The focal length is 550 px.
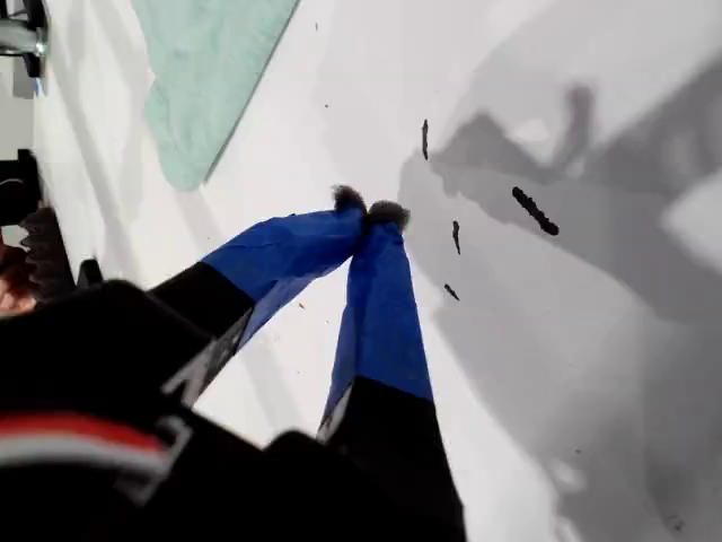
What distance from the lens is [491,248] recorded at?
15.0 centimetres

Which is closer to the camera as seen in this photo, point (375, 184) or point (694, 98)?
point (694, 98)

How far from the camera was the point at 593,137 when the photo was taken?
0.121 metres

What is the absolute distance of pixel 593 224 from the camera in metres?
0.125

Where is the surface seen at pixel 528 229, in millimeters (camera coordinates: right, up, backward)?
(43, 10, -139)

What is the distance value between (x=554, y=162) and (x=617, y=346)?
4.5 centimetres

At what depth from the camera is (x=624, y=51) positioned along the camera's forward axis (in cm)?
11.2

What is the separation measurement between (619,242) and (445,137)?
0.056m

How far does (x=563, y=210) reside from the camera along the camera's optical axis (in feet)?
0.428

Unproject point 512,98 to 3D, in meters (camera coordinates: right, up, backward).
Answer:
(0.038, 0.042, -0.135)

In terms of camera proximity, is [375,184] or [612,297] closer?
[612,297]

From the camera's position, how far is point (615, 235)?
12.2 cm

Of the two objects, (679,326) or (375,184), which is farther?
(375,184)

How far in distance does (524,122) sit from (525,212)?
0.072 feet

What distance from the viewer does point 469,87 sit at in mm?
144

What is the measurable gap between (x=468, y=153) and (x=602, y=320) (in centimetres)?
5.4

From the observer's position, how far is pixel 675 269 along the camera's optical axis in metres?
0.114

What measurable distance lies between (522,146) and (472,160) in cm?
1.6

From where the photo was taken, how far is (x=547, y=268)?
0.450 ft

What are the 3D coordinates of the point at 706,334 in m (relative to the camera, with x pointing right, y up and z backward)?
(0.070, -0.013, -0.111)
